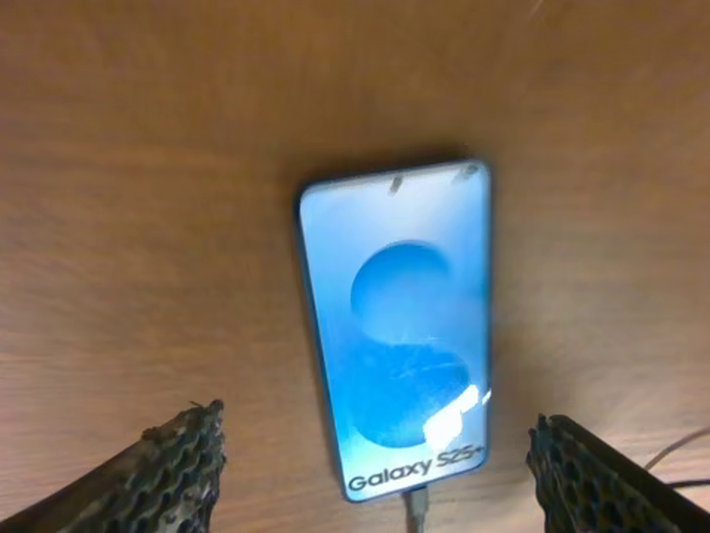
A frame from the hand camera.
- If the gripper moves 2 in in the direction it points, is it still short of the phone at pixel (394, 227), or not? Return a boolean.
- true
